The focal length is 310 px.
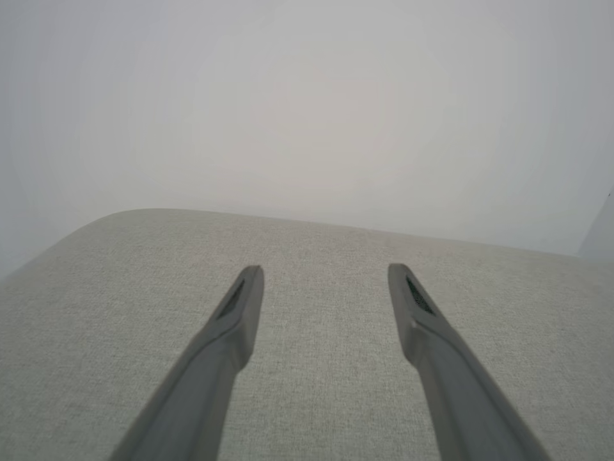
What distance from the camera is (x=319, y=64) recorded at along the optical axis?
552mm

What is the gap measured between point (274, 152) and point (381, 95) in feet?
0.772

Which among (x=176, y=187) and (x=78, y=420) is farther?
(x=176, y=187)

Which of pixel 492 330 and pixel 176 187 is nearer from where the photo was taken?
pixel 492 330

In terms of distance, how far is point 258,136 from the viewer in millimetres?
617

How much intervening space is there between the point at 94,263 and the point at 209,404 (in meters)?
0.389

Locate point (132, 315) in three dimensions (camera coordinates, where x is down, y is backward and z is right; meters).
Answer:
(0.079, -0.302, -0.161)

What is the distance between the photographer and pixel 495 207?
0.670 meters

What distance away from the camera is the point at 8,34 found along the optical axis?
53.9 centimetres

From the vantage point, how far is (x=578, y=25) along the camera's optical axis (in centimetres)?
49.9

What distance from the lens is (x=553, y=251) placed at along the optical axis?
71.5 centimetres

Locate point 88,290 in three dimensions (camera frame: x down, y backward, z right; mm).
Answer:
(61, -334, -223)

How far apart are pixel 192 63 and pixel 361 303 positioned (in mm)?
513

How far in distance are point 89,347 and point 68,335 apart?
1.12 inches

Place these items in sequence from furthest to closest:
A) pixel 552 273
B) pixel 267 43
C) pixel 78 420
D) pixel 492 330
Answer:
pixel 267 43 → pixel 552 273 → pixel 492 330 → pixel 78 420

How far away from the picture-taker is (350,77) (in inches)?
22.06

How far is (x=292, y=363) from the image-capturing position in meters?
0.261

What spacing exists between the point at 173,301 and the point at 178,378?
0.280 meters

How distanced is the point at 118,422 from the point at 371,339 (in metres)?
0.198

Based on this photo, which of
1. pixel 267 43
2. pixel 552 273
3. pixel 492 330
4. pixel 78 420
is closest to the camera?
pixel 78 420

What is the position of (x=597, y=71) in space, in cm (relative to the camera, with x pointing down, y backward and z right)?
(-31.0, -53.5, 56.6)

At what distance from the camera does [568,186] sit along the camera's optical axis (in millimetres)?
644

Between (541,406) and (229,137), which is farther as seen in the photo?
(229,137)
